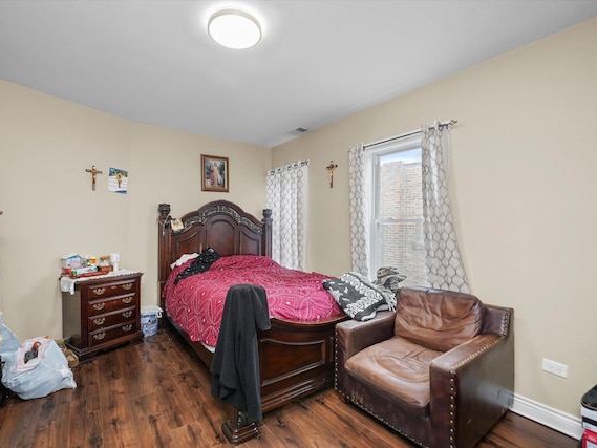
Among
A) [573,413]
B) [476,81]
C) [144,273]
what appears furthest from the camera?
[144,273]

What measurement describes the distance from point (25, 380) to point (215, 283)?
5.08ft

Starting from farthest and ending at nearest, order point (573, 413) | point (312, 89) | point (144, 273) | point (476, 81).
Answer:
1. point (144, 273)
2. point (312, 89)
3. point (476, 81)
4. point (573, 413)

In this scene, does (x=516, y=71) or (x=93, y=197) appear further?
(x=93, y=197)

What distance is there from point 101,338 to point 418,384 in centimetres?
295

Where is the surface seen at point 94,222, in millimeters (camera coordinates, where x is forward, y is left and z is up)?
(3271, 2388, 12)

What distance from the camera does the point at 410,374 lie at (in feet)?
6.04

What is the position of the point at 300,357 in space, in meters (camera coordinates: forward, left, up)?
(2.18, -0.01, -1.02)

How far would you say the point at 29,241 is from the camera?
277 centimetres

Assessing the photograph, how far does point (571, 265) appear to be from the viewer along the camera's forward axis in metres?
1.98

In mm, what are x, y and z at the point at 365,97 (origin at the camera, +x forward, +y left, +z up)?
(3029, -700, 1334)

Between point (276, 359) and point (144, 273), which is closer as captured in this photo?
point (276, 359)

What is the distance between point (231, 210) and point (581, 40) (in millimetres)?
3936

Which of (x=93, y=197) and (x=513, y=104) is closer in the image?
(x=513, y=104)

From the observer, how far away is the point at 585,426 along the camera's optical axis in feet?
5.35

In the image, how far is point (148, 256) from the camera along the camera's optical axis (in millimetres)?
3729

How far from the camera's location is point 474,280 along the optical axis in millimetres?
2428

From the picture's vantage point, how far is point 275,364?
204 centimetres

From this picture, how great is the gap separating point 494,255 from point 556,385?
0.93 m

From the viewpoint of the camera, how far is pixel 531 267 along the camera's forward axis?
7.04ft

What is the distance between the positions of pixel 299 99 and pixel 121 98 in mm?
1888

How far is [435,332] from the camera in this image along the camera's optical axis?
2.23m

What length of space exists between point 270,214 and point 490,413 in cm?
356
